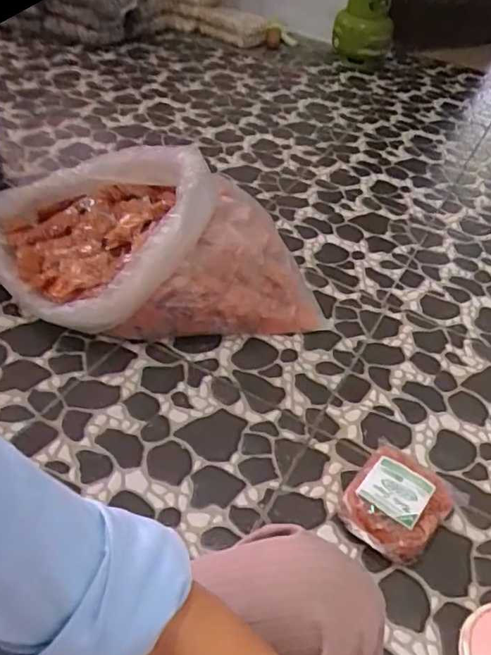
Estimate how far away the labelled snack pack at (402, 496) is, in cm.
85.3
